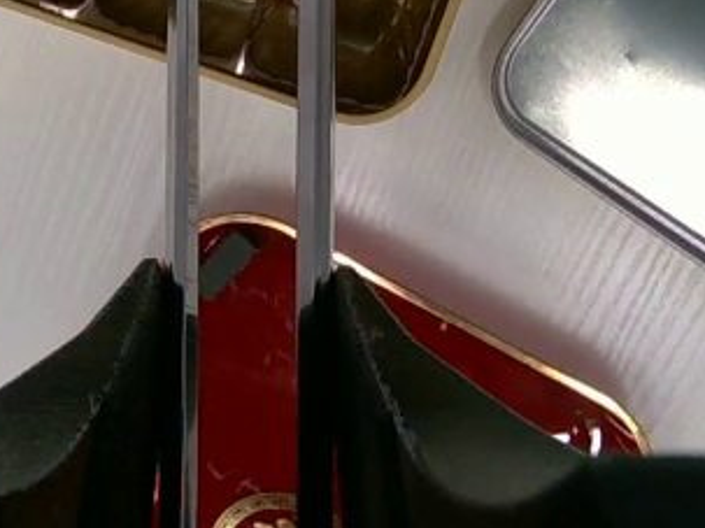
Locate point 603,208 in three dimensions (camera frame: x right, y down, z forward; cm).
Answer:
(7.6, -1.8, 28.6)

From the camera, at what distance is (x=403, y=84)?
0.231 m

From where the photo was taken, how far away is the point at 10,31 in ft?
0.936

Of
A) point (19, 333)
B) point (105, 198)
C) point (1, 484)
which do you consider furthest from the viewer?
point (19, 333)

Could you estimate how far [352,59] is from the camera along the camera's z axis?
26.3 centimetres

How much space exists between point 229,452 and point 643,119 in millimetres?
177

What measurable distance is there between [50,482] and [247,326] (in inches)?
9.65

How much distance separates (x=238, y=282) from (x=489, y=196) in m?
0.086

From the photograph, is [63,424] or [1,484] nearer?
[1,484]

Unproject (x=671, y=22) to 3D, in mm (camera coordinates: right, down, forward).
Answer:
(91, -70, 265)

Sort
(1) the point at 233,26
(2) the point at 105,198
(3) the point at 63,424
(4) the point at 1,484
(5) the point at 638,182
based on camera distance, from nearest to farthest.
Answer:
(4) the point at 1,484 → (3) the point at 63,424 → (1) the point at 233,26 → (5) the point at 638,182 → (2) the point at 105,198

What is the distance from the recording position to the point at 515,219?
29.1 centimetres

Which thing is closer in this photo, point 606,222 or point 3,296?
point 606,222

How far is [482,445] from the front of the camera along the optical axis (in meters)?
0.082

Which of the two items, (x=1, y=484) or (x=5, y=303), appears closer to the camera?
(x=1, y=484)

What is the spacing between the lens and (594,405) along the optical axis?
0.289 metres

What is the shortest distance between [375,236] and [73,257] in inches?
4.14

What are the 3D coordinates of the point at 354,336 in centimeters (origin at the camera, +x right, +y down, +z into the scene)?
(0.0, 0.9, 11.4)

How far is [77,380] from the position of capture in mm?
96

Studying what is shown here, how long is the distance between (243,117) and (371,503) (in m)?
0.217

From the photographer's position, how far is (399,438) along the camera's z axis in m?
0.082

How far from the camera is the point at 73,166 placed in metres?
0.299

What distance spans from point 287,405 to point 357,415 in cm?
22.3
